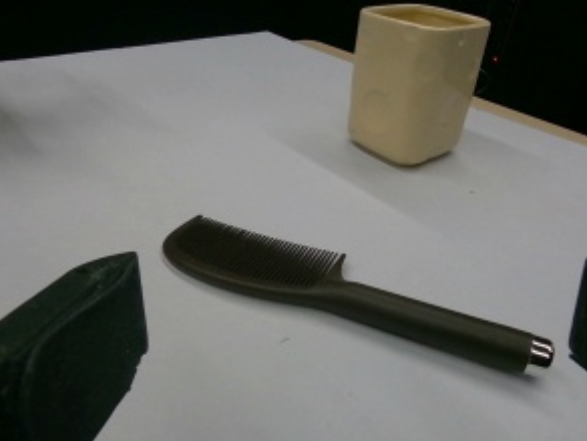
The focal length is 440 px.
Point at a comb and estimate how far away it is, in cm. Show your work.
Location: (274, 268)
Edge pixels: (167, 237), (553, 350)
Apparent size = √((553 − 167)² + (350 − 237)²) = 402 px
Actual size ≈ 21.4 cm
Distance = focal length × actual size / apparent size = 440 × 21.4 / 402 = 23.4 cm
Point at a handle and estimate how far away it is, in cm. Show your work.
Location: (505, 347)
Edge pixels: (318, 294), (549, 361)
Apparent size = √((549 − 318)² + (361 − 294)²) = 241 px
Actual size ≈ 11.1 cm
Distance = focal length × actual size / apparent size = 440 × 11.1 / 241 = 20.3 cm
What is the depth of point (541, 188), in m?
0.353
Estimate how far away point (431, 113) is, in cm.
33.5
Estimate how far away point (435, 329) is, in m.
0.208
